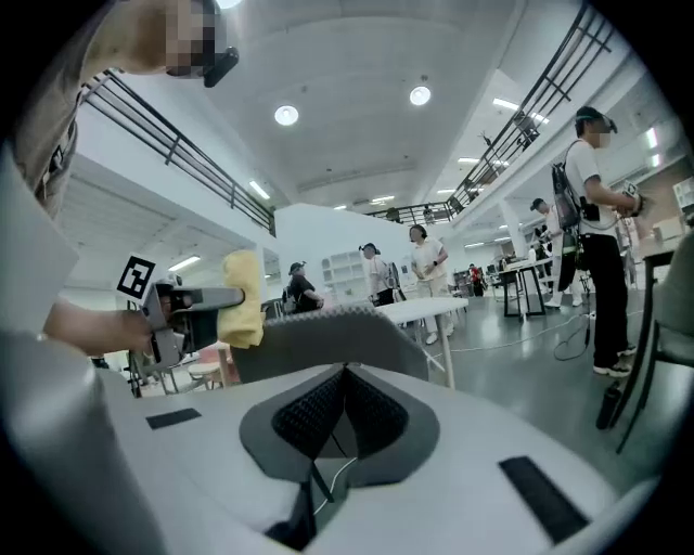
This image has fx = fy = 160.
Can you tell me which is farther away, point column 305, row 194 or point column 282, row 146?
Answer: Point column 305, row 194.
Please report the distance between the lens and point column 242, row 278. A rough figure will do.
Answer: 258 millimeters.
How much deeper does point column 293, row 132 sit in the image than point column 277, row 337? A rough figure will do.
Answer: 3765 millimeters.
